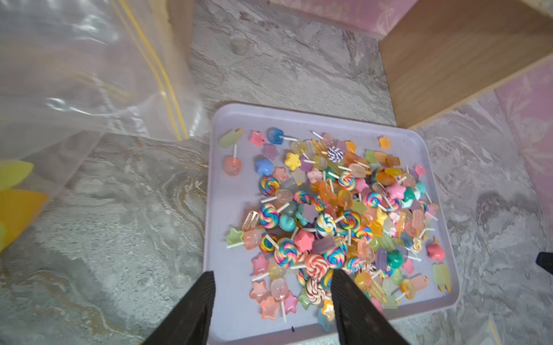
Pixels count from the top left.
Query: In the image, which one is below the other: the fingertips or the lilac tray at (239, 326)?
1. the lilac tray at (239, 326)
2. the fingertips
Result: 1.
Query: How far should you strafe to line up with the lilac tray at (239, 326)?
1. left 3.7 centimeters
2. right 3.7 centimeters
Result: 1.
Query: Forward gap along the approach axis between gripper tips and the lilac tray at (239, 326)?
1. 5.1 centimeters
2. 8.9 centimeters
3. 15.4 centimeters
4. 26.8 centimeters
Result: 1.
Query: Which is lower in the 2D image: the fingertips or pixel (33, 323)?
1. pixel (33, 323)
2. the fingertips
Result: 1.
